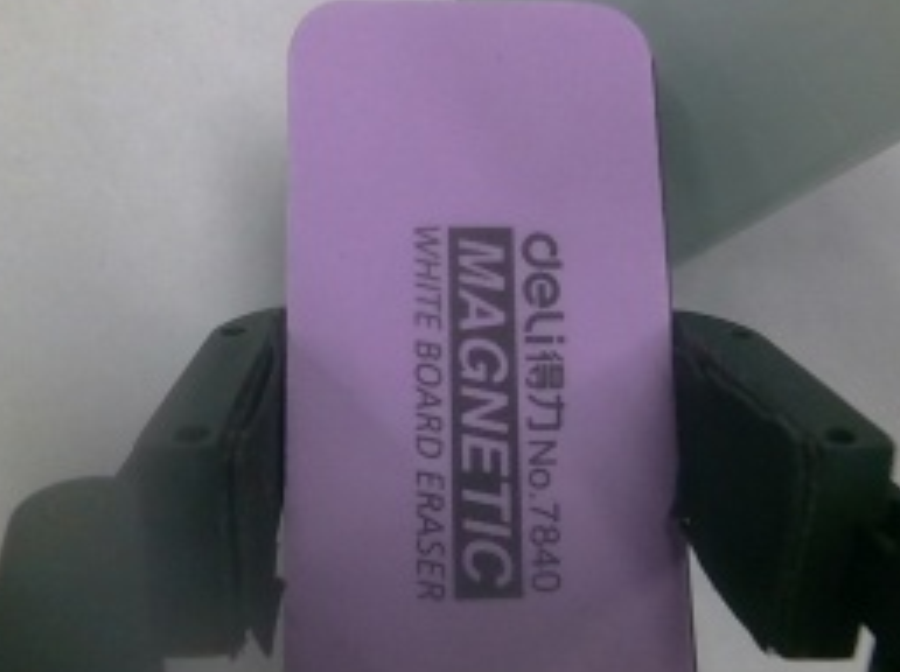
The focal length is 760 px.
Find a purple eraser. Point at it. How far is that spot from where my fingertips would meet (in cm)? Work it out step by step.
Where the fingertips would meet: pixel (468, 362), depth ≈ 11.2 cm
Purple eraser: pixel (488, 572), depth ≈ 7.9 cm
Forward = object depth − fingertip depth = 7.9 − 11.2 = -3.3 cm
Right of the fingertips ≈ -0.1 cm
Down from the fingertips ≈ 2.0 cm
Total distance = √(forward² + right² + down²) = √((-3.3)² + (-0.1)² + 2.0²) = 3.9 cm
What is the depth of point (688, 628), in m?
0.080
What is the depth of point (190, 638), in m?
0.069
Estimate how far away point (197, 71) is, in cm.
14.1
